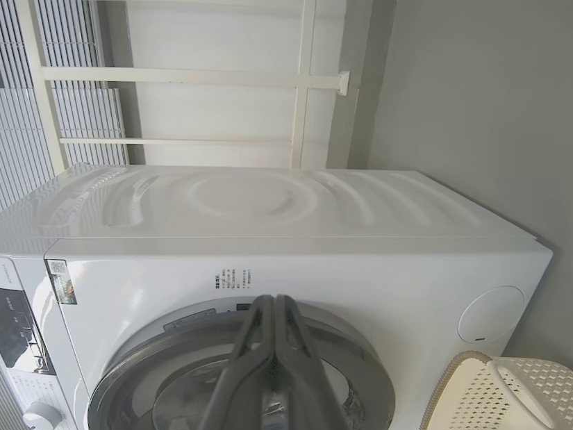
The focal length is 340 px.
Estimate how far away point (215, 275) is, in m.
0.429
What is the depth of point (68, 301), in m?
0.415
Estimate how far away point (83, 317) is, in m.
0.429
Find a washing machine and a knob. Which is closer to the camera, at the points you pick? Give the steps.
Washing machine: pixel (115, 273), depth ≈ 40.6 cm
Knob: pixel (41, 417), depth ≈ 50.5 cm
Comparison: 40.6 < 50.5
Answer: washing machine
